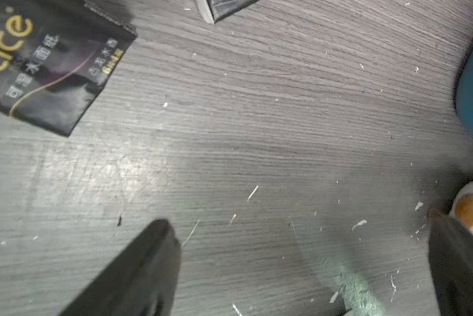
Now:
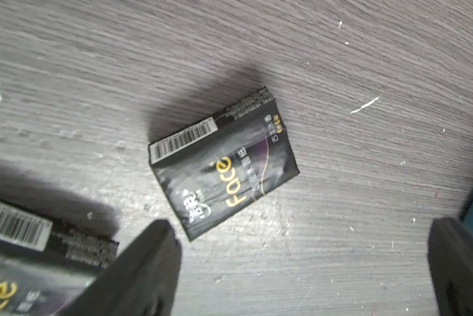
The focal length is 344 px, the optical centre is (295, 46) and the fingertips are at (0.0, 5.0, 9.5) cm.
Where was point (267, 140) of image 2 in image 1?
out of view
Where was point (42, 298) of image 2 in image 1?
[61, 46]
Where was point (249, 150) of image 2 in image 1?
out of view
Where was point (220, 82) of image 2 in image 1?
out of view
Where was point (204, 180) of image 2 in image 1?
out of view
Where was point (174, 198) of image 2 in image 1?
out of view
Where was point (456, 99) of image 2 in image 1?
out of view
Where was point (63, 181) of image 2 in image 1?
out of view
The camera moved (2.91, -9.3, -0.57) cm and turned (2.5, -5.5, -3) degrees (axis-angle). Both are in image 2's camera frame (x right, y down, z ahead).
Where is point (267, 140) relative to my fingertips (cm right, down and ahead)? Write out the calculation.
Match in image 1: out of view, so can't triangulate
Depth by eye ≈ 17.0 cm
Right of the camera ≈ -1.4 cm
Down from the camera ≈ 4.3 cm
Offset = (right, down, depth) − fingertips = (-1.4, 4.3, 17.0) − (0.0, 5.0, 9.5) = (-1.4, -0.7, 7.5) cm
Between the fingers? no
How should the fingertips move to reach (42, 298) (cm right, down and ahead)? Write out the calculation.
Match in image 1: (61, 46)
Lens distortion: small
Without the rotation = (61, 46) rotated by (-2.5, 5.5, 3) degrees = (106, 50)
Disparity in y = 50 − 298 = -248 px
Pixels from centre = 50 − 46 = 4 px
Depth = (focal length × move down − pixels from centre × move ahead) / disparity = (344 × (-9.3) − 4 × (-0.57)) / (-248) = (-3199.2 − (-2.28)) / (-248) = -3196.92 / (-248) = 12.9 cm
Right of the camera ≈ -9.6 cm
Down from the camera ≈ 8.9 cm
Offset = (right, down, depth) − fingertips = (-9.6, 8.9, 12.9) − (0.0, 5.0, 9.5) = (-9.6, 3.9, 3.4) cm
Between the fingers? no
